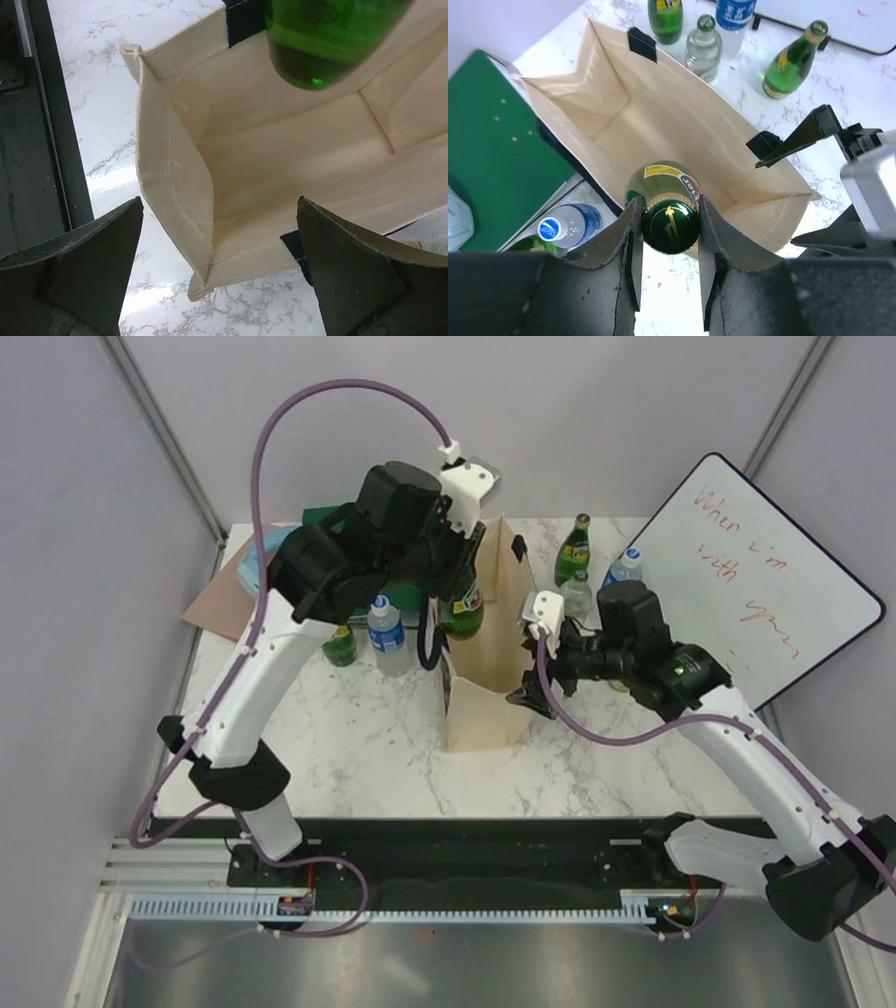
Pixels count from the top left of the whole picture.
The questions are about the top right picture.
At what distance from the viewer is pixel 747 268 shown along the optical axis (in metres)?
0.058

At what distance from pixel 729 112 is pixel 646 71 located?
13.0 centimetres

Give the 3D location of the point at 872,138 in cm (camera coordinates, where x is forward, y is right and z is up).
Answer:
(18.2, 13.2, 2.1)

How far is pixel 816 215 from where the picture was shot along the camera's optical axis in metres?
0.525

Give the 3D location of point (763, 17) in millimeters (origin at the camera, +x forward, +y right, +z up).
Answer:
(567, 184, 315)

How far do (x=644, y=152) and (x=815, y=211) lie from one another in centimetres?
35.2

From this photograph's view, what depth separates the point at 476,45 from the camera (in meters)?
0.516

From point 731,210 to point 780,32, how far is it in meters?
0.394

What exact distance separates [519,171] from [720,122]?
38.4 centimetres

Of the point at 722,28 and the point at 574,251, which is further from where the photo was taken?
the point at 722,28

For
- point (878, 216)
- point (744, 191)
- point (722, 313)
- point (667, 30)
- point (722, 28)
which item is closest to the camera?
point (722, 313)

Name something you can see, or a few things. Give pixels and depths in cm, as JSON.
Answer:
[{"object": "bottle", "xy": [670, 224], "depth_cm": 12.9}, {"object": "green book", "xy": [490, 147], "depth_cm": 50.9}]

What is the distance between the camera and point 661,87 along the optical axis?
39.2cm

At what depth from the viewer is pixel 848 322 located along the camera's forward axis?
0.097 feet

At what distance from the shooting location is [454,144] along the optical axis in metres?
0.520

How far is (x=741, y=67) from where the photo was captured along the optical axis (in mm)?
573

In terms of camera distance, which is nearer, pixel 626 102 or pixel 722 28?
pixel 722 28

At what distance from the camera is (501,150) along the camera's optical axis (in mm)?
506
